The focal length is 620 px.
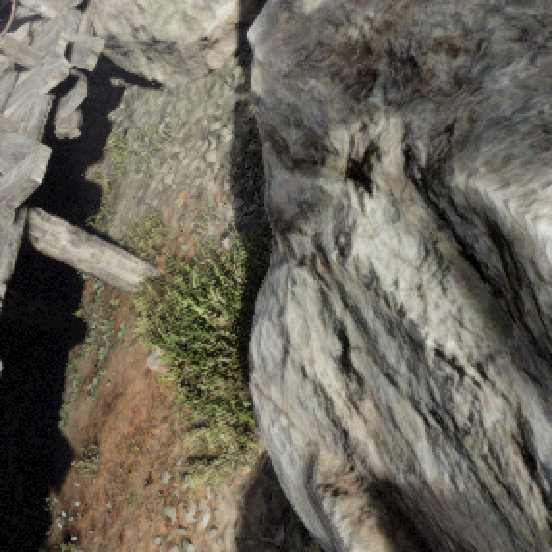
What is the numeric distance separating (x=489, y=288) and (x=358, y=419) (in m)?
1.23

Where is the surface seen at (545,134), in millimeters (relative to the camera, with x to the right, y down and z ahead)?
(712, -389, 1673)

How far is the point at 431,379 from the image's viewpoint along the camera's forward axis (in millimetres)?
2246

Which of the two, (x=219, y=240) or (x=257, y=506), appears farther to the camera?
(x=219, y=240)

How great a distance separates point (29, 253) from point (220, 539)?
18.1ft

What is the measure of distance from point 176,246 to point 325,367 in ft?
15.7

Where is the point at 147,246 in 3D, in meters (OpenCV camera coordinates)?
(-1.68, -0.42, 7.96)

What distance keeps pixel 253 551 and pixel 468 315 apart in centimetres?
400

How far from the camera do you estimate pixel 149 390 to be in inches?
279

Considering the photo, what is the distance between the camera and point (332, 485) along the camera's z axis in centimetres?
318

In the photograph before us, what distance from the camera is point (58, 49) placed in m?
7.73

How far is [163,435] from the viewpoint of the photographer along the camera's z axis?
6.67m

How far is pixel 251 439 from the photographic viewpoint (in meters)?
5.83

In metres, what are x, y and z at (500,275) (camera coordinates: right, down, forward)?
(0.63, -0.02, 1.86)

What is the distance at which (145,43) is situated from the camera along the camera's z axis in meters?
8.53

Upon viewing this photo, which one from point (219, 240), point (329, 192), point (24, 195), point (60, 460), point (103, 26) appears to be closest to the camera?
point (329, 192)

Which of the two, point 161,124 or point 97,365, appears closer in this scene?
point 97,365

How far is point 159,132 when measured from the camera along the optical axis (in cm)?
898

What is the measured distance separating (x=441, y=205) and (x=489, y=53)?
0.56 m

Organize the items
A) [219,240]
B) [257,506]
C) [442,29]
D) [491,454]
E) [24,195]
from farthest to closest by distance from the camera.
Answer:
[219,240]
[24,195]
[257,506]
[442,29]
[491,454]

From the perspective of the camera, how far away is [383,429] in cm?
281

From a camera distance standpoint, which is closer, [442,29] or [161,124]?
[442,29]

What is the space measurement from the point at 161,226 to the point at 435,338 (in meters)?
6.01
